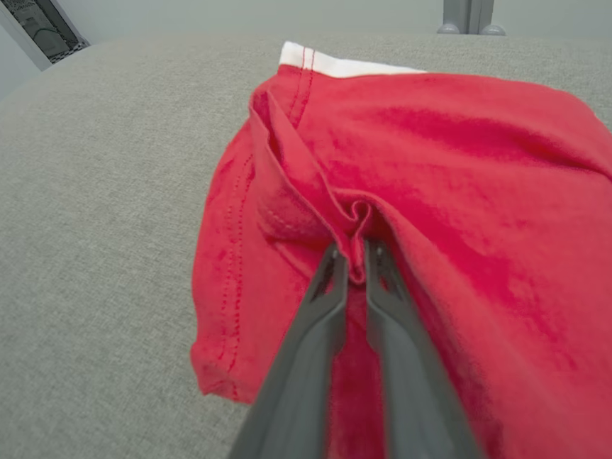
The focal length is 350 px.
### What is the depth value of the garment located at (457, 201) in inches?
By my estimate, the garment located at (457, 201) is 4.4 in from the camera.

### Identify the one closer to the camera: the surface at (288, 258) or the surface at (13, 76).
In the comparison between the surface at (288, 258) and the surface at (13, 76), the closer to the camera is the surface at (288, 258).

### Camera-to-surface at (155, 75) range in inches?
Relative to the camera, the surface at (155, 75) sits at a depth of 13.7 in.

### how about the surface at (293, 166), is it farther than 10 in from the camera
no

